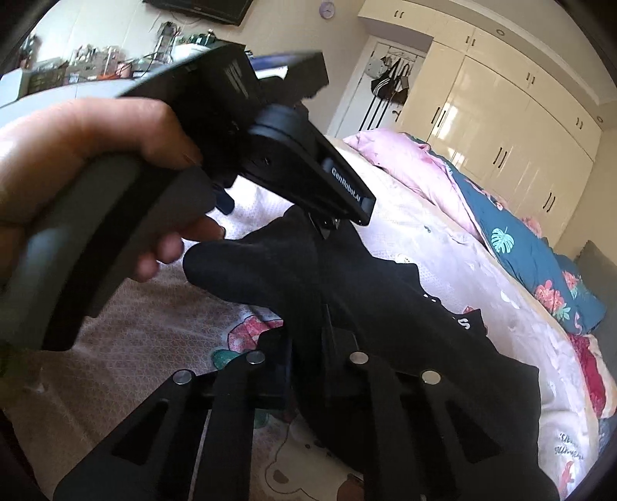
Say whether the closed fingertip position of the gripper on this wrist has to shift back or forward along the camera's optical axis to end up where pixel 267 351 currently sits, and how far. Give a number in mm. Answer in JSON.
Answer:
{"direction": "back", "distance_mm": 43}

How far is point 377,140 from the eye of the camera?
3.546 feet

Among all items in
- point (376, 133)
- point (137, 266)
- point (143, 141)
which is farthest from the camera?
point (376, 133)

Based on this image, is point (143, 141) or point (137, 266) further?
point (137, 266)

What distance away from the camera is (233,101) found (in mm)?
65

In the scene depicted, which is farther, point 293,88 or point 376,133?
point 376,133

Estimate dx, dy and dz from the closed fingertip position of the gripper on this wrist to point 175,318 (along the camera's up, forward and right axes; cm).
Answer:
(-0.8, 0.8, -8.9)

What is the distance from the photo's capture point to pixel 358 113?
2929 millimetres

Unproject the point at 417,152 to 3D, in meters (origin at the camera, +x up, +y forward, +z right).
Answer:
(0.515, 1.038, 0.568)

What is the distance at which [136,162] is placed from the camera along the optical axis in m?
0.064

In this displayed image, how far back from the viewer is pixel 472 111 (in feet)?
5.597

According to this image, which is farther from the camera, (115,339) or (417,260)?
(417,260)

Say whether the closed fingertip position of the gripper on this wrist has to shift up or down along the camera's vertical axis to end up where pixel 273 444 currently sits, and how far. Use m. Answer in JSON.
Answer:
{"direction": "down", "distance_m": 0.070}

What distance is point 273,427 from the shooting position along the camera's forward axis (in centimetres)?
10.8

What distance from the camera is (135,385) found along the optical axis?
3.55 inches

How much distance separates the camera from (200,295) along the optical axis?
0.533 ft

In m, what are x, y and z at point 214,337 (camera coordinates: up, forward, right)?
(-0.056, 0.142, -0.061)

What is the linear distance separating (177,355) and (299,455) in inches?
3.70

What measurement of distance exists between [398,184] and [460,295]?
391 millimetres

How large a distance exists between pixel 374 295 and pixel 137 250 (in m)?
0.195

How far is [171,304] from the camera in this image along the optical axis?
0.144 meters

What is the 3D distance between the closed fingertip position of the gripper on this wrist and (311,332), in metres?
0.023

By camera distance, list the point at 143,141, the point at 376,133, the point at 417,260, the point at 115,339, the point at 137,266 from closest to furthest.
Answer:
the point at 143,141, the point at 137,266, the point at 115,339, the point at 417,260, the point at 376,133

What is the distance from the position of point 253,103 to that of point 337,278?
16.7 centimetres

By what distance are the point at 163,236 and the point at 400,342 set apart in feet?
0.631

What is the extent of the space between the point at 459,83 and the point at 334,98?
175.2 cm

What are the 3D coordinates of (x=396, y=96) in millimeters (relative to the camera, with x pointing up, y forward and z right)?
(2112, 2507, 1204)
